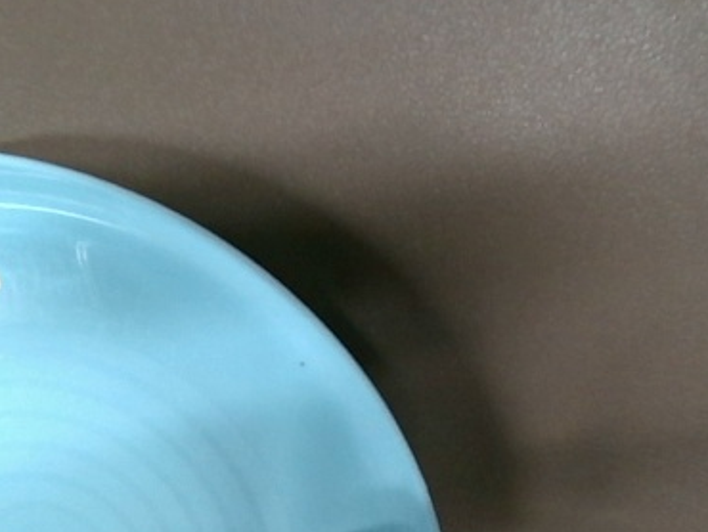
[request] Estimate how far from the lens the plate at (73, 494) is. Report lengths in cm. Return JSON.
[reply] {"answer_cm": 16.6}
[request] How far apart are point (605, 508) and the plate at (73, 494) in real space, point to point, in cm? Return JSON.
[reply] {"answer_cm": 11.5}
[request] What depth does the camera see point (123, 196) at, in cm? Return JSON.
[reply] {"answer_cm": 14.3}
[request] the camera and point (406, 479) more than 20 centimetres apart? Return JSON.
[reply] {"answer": false}
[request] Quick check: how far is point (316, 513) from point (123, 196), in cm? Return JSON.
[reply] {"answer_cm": 7.5}
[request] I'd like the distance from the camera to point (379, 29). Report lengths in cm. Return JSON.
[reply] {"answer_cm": 14.2}
